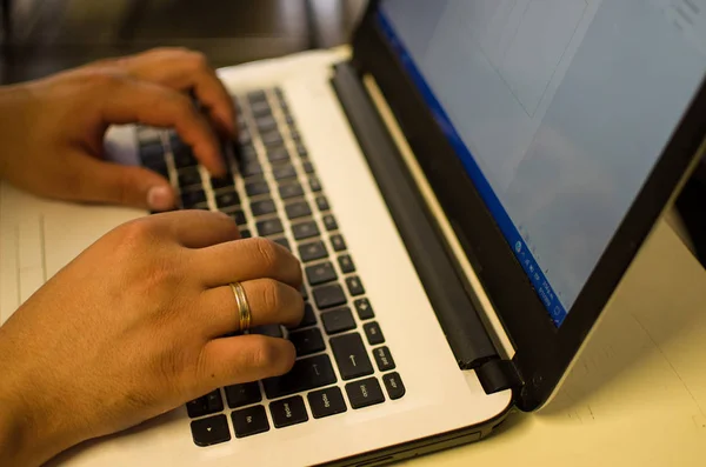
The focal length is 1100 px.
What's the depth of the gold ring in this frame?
The picture puts the gold ring at a depth of 0.532 meters.
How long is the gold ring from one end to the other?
Lengthwise, the gold ring comes in at around 0.023 meters.
